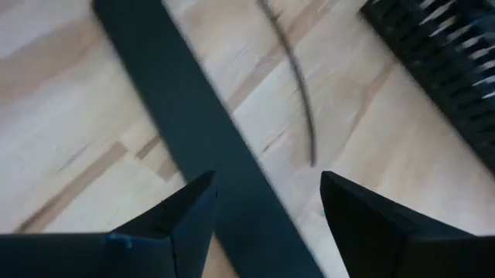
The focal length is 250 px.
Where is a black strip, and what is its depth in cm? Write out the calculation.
Location: (267, 251)
Edges: (174, 158), (233, 124)
Size in pixels = √((233 − 174)² + (158 − 124)²) = 68 px
Physical size ≈ 4.8 cm
Distance = focal length × physical size / size in pixels = 250 × 4.8 / 68 = 17.6 cm
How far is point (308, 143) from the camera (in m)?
0.201
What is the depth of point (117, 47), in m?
0.182
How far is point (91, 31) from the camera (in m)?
0.181
